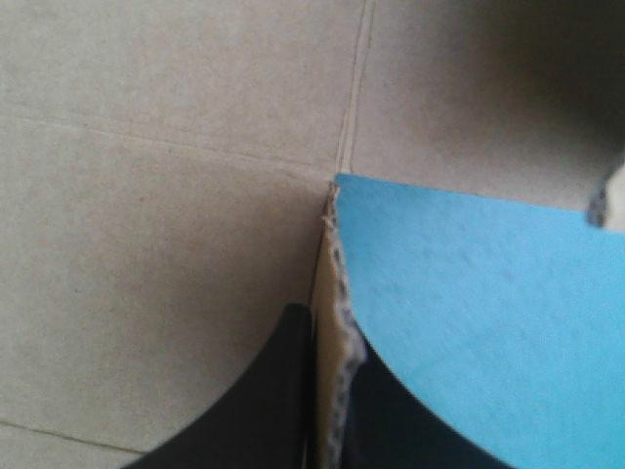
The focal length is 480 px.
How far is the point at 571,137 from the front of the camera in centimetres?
19.9

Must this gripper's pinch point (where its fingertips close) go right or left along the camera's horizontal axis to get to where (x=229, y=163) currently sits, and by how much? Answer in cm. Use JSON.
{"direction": "left", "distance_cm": 3.4}

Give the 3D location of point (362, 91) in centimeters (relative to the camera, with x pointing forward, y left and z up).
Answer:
(19.0, -2.0, 4.7)

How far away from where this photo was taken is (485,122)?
196 millimetres

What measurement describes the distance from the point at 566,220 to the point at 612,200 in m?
0.021

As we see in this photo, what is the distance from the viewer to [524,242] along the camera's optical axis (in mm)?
202

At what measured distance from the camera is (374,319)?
0.202 meters

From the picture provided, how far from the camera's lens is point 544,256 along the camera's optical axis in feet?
0.667

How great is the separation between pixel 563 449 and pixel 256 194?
0.587 ft

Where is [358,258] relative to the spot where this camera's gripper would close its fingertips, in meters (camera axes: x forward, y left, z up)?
(0.074, -0.018, 0.013)

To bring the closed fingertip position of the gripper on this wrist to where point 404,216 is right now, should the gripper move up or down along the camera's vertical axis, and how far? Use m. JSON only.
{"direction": "up", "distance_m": 0.030}

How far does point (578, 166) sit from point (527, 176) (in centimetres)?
2.2

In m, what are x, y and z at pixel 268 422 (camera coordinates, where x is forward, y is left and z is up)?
(0.070, 0.006, -0.030)

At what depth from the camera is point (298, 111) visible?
0.620 ft

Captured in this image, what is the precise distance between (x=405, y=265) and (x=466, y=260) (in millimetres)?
25

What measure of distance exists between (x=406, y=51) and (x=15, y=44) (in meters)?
0.145

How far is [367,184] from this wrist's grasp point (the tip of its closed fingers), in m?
0.084

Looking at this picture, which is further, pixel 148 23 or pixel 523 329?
pixel 523 329

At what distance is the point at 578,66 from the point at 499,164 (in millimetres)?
49

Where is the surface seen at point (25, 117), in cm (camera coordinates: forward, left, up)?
(18.1, 10.6, 3.5)

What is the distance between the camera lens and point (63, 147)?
183mm

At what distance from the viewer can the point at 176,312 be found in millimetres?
195

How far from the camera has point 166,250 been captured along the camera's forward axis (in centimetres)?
19.2

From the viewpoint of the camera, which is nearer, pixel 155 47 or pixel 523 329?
pixel 155 47
